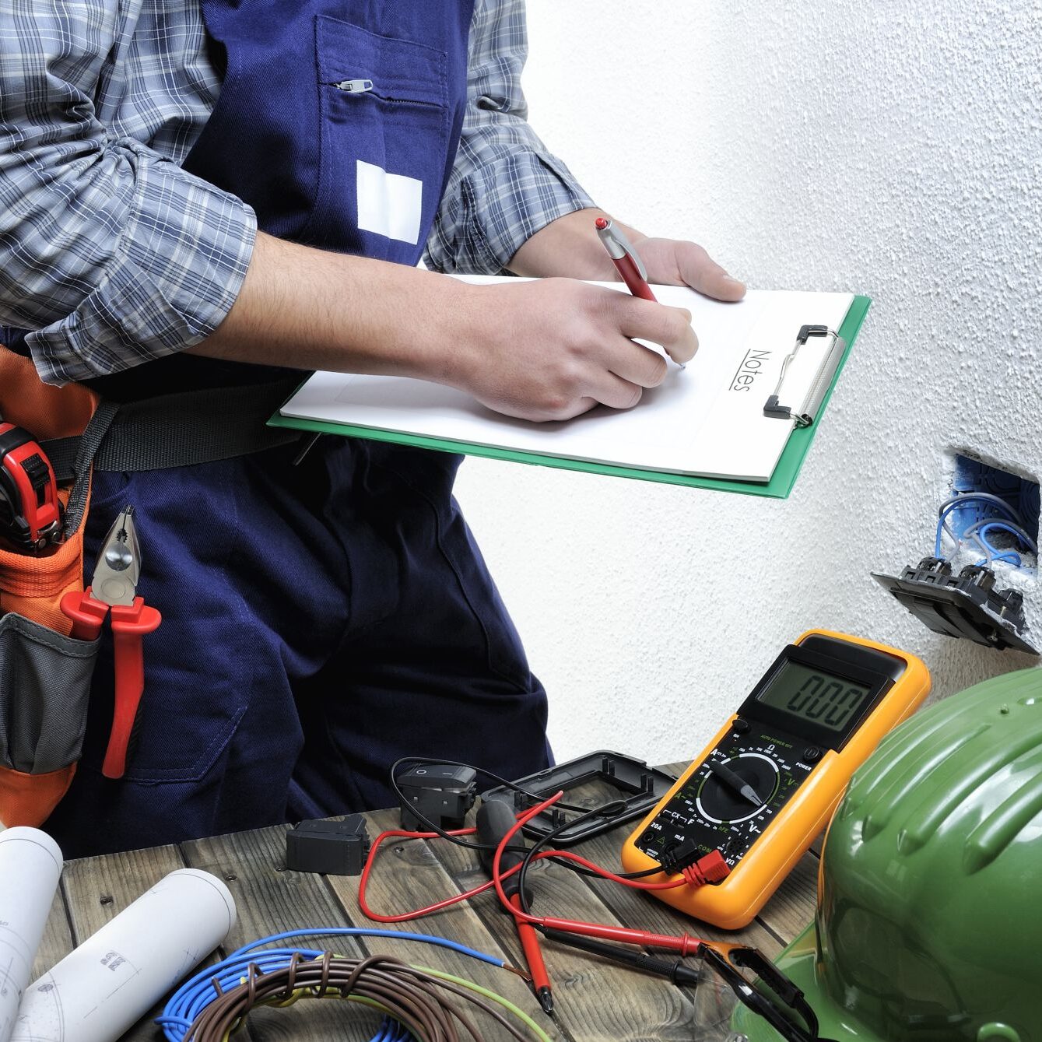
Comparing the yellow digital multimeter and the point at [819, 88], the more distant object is the point at [819, 88].
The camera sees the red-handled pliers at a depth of 0.92 m.
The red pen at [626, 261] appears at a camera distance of 0.88 m.
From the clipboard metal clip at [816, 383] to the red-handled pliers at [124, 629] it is 0.41 m.
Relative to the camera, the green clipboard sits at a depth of 0.85 m.
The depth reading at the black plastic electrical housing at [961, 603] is 0.92 m.
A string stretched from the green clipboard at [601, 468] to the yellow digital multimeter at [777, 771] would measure 0.19 m.
